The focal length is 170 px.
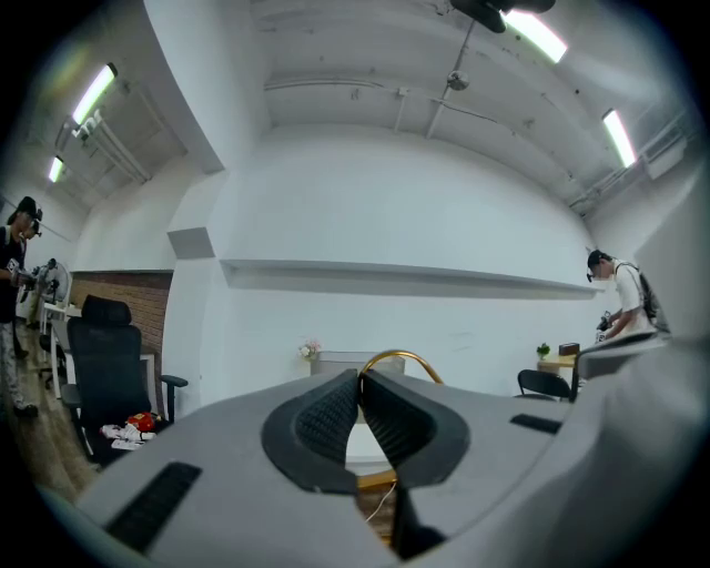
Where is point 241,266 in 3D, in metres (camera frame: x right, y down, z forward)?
(-0.785, -0.116, 1.005)

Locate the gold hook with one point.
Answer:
[402,359]

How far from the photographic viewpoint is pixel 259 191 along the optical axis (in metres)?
1.050

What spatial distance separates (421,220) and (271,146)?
59.77 inches

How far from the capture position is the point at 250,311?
98.0 centimetres

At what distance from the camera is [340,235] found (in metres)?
0.979

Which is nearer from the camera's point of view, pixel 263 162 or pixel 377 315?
pixel 377 315

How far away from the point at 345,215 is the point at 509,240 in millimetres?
1363

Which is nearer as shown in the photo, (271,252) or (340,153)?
(271,252)

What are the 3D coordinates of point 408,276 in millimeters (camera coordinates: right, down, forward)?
(352, -48, 1102)

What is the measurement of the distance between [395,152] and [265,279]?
1515 mm

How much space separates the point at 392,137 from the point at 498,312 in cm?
188.5

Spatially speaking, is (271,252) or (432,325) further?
(432,325)

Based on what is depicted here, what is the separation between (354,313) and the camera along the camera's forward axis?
3.340 feet

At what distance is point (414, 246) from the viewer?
993 mm

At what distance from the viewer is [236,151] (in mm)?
955

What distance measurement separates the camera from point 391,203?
1.078 metres

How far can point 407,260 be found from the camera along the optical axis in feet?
3.162
